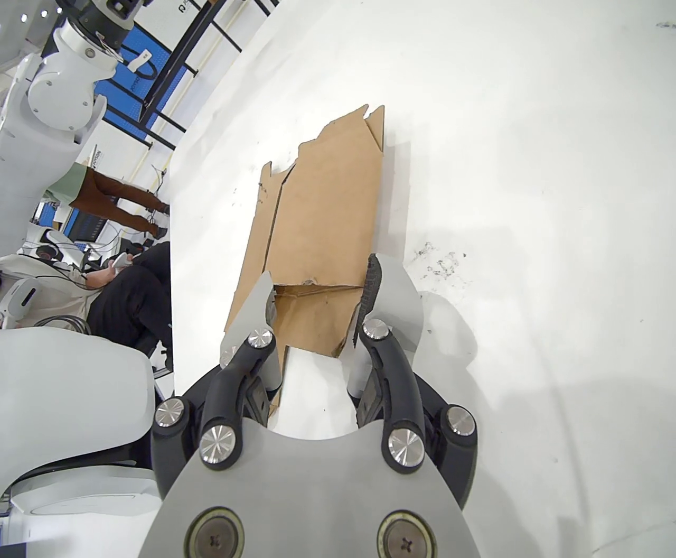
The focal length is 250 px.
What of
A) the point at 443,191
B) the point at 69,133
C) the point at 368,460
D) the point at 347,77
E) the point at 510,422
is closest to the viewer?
the point at 368,460

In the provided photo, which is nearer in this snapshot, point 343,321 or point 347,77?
point 343,321

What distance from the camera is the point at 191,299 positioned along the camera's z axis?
29.7cm

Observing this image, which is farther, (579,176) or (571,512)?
(579,176)

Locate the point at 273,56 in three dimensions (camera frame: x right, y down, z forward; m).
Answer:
(-0.079, -0.326, 0.370)

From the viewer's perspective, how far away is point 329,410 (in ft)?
0.487

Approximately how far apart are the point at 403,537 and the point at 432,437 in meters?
0.027

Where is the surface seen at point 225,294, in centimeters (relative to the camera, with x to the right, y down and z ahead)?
(-10.2, 2.4, 25.6)

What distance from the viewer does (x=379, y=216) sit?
0.546 ft

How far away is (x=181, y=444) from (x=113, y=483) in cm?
40.4

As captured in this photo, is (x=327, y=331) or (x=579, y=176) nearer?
(x=579, y=176)

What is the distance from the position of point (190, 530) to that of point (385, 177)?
0.184 meters

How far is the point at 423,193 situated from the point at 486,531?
0.532 ft

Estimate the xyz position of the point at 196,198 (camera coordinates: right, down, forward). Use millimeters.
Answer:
(-197, -110, 384)

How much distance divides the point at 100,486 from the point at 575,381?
0.477 meters

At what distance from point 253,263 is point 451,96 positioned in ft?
0.637

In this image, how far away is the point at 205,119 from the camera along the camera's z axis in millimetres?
486

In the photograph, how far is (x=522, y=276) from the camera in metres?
0.108

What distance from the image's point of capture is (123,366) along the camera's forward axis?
370mm

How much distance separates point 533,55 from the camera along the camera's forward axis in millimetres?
131

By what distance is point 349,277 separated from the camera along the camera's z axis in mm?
140

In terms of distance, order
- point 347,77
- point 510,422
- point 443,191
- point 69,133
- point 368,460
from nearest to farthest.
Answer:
1. point 368,460
2. point 510,422
3. point 443,191
4. point 347,77
5. point 69,133

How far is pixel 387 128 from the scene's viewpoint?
185 millimetres
